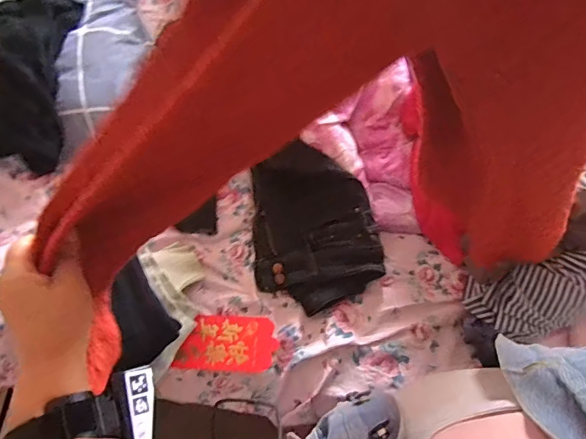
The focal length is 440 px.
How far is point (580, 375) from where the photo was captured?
0.255 m

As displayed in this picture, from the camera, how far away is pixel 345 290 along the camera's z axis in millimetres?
734

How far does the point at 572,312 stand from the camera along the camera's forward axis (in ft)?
2.108

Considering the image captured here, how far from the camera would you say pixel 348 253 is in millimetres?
733

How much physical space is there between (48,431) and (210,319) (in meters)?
0.434

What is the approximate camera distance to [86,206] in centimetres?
33.1

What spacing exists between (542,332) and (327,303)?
332 mm

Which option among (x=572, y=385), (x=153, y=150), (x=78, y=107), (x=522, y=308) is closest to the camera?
(x=572, y=385)

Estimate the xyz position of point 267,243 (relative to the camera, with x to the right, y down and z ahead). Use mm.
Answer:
(-44, 42, 763)

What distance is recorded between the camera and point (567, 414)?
0.772 ft

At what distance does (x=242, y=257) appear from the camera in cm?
76.7

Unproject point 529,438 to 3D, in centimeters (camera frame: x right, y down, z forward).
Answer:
(12.5, 11.6, 22.8)

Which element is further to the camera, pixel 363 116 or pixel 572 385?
pixel 363 116

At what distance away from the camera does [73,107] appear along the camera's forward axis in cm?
77.3

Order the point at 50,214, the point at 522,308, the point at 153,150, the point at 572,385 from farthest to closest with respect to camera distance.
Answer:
the point at 522,308
the point at 50,214
the point at 153,150
the point at 572,385

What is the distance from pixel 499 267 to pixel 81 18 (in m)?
0.854

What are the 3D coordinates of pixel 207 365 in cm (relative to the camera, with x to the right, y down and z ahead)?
(-13.4, 23.1, 69.6)

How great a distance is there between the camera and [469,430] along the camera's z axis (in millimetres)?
245

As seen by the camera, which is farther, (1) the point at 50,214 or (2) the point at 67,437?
(1) the point at 50,214

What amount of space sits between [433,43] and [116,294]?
55.1 centimetres

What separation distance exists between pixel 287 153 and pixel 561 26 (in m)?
0.502

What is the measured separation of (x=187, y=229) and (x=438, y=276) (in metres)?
0.442
